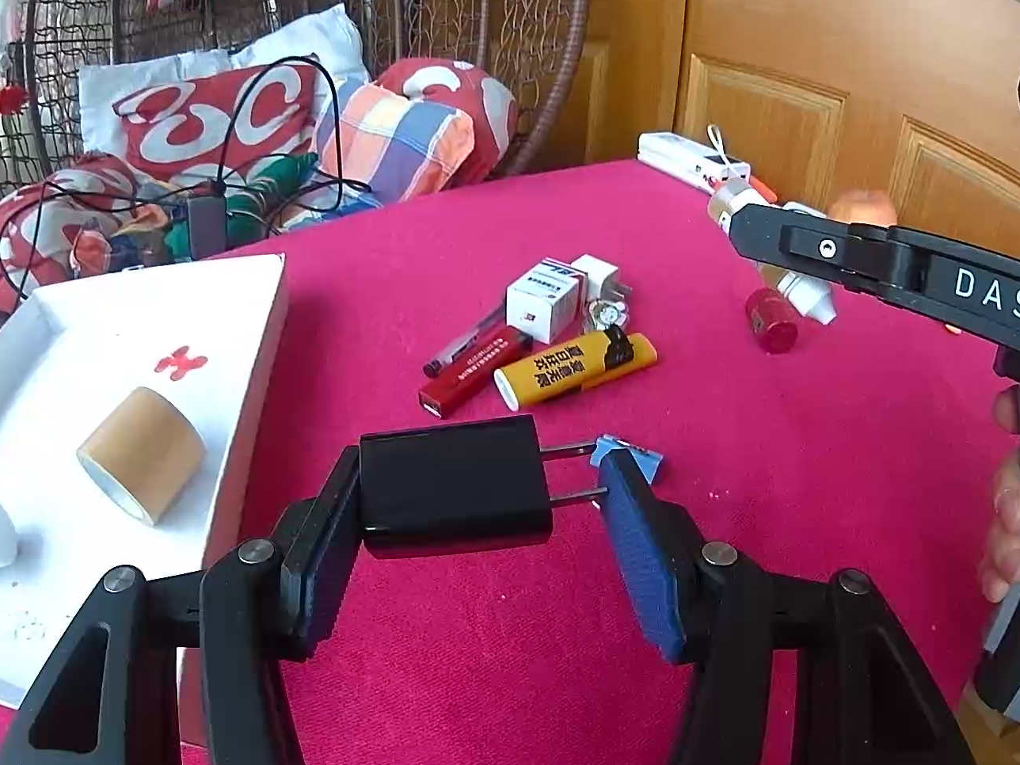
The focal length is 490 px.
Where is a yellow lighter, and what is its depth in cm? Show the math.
Pixel: (575, 371)
Edge pixels: (567, 341), (583, 389)
Size in pixels = sqrt((583 - 567)**2 + (389 - 341)**2) = 51 px
True size ~ 2.6 cm
Depth = focal length * true size / size in pixels = 490 * 2.6 / 51 = 25.0 cm
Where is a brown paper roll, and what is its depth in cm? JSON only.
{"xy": [141, 464], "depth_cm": 16.7}
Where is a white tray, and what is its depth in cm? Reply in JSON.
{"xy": [254, 379], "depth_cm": 22.4}
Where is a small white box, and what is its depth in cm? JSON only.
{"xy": [545, 302], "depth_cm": 28.3}
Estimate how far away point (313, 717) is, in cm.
12.8
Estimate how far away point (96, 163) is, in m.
0.528
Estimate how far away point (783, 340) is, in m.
0.283
